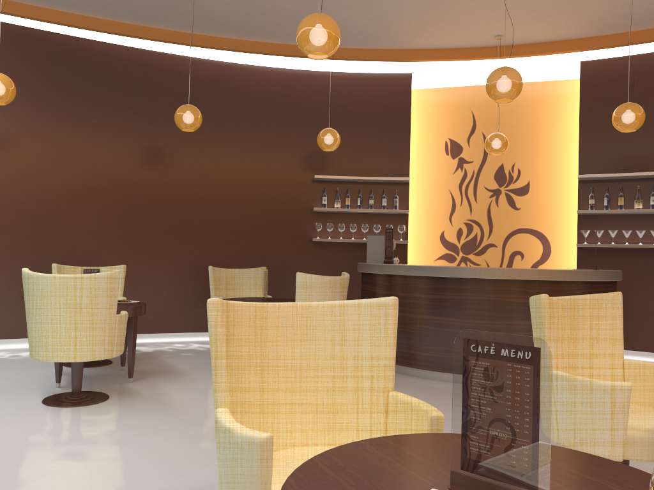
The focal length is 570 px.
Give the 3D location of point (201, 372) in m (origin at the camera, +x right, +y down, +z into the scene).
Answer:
(-1.22, 1.24, 5.50)

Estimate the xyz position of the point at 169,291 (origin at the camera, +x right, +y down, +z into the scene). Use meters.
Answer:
(-2.07, 0.62, 7.46)

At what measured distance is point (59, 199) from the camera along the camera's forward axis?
689cm

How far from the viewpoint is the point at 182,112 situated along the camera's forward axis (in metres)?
6.04

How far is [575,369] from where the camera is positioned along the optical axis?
9.59ft

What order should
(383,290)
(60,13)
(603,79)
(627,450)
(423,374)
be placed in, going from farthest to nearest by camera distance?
(603,79) > (60,13) > (383,290) > (423,374) > (627,450)

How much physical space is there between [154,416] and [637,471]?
337 cm

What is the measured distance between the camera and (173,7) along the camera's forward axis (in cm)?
655

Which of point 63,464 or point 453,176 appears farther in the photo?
point 453,176

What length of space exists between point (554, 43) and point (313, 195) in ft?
12.2

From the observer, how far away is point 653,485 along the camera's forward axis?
95 cm

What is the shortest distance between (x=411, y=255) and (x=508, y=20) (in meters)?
3.58

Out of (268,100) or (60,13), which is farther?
(268,100)

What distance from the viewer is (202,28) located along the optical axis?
7137 mm

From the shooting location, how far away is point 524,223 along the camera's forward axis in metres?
8.25

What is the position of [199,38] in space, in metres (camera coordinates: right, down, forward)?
(-1.65, -2.67, 7.33)

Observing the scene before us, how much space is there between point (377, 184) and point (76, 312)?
4877mm

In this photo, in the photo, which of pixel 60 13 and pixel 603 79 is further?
pixel 603 79

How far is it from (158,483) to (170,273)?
4.87 meters

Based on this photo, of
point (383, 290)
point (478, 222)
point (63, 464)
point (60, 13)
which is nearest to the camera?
point (63, 464)

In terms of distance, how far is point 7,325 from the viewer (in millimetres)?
6610

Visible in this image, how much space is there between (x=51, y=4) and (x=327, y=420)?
6.48 metres

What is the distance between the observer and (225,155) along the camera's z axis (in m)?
7.74
